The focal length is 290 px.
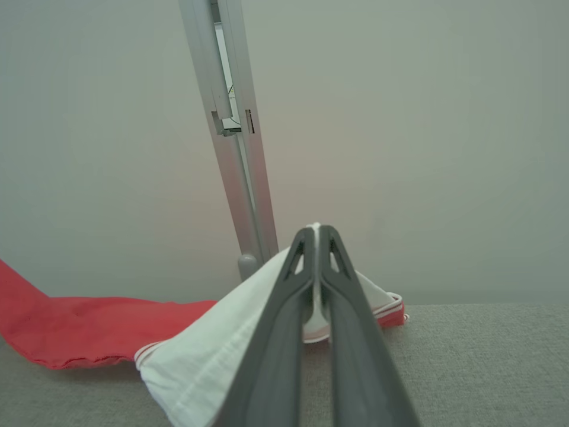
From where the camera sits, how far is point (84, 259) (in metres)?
0.636

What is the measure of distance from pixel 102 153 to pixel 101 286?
0.319 metres

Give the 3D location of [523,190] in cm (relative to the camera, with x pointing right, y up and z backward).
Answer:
(37.6, 3.7, -42.8)

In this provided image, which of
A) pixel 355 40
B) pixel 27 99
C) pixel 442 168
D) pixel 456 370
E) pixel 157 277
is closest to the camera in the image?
pixel 456 370

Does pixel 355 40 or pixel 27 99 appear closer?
pixel 355 40

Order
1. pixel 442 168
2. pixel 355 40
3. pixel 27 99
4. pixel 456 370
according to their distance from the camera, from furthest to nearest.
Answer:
pixel 27 99 → pixel 442 168 → pixel 355 40 → pixel 456 370

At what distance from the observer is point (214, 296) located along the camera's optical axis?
2.074ft

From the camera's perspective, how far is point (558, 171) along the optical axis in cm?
40.6

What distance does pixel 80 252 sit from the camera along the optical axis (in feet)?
2.066

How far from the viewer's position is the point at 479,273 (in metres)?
0.511

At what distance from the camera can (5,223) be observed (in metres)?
0.625

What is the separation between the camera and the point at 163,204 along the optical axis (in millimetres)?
543

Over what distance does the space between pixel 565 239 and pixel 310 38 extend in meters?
0.526

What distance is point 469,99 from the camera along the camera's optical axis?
38.4 centimetres

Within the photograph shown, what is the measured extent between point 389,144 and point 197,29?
1.035 ft

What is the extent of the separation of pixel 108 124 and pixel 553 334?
0.619 meters

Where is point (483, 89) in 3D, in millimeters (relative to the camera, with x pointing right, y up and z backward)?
(271, 169, -375)

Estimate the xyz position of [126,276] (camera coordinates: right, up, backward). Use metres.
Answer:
(-0.335, -0.133, -0.642)

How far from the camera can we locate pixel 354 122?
16.72 inches

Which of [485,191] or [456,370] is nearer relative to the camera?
[456,370]

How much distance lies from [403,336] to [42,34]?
61.9cm

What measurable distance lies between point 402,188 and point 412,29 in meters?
0.222
